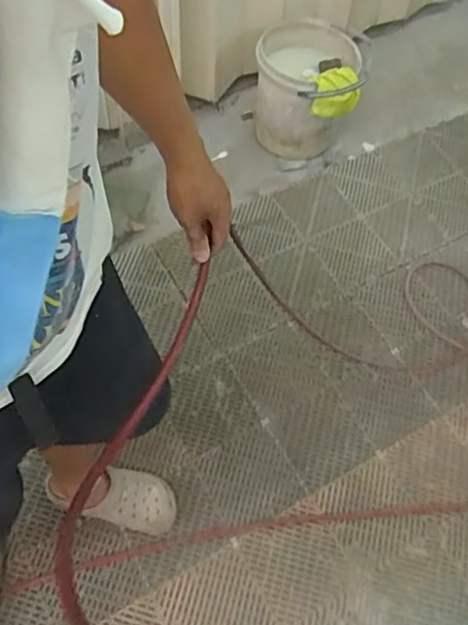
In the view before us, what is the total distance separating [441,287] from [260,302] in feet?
1.67

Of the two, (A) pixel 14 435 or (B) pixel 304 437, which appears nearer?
(A) pixel 14 435

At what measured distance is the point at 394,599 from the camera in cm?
129.4

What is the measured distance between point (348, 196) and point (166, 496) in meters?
1.02

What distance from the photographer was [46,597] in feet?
4.13

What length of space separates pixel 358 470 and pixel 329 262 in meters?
0.58

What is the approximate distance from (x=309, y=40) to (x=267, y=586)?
144.3 cm

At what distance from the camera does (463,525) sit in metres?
1.38

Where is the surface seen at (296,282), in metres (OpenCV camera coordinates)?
(0.174, -0.084, 1.643)

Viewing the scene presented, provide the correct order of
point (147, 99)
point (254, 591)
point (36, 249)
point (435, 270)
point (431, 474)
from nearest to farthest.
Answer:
point (36, 249)
point (147, 99)
point (254, 591)
point (431, 474)
point (435, 270)

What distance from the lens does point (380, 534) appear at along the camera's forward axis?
1.35 m

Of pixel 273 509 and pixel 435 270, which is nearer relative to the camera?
pixel 273 509

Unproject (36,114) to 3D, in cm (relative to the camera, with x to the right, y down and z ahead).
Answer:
(-8.8, -8.9, 26.5)

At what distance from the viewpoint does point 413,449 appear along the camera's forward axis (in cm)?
145.0

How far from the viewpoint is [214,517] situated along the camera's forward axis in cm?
134.8

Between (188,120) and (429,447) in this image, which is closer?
(188,120)

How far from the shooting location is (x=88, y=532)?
1.32 metres

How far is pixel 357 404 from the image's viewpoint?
1.48 m

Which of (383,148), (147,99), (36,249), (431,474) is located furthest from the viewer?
(383,148)

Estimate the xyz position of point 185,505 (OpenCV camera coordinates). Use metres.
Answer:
(-0.109, 0.435, 1.351)

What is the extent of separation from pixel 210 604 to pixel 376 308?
0.83 m

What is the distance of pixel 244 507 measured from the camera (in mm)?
1365

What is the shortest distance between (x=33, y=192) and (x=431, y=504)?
1325mm
